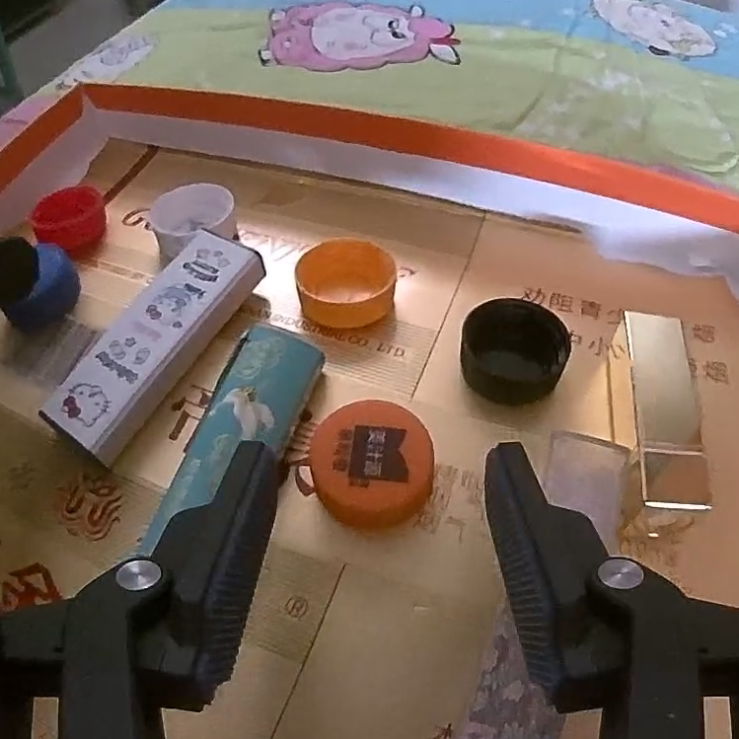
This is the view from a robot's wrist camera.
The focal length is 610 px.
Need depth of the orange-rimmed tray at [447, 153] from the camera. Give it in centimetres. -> About 20.6 centimetres.
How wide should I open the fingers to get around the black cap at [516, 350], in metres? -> Looks like 0.030 metres.
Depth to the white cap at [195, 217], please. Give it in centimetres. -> 20.2 centimetres or so.
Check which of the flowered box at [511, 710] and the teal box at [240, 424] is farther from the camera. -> It would be the teal box.
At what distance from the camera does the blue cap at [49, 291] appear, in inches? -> Estimated at 6.9 inches.
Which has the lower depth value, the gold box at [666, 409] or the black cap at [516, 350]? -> The gold box.
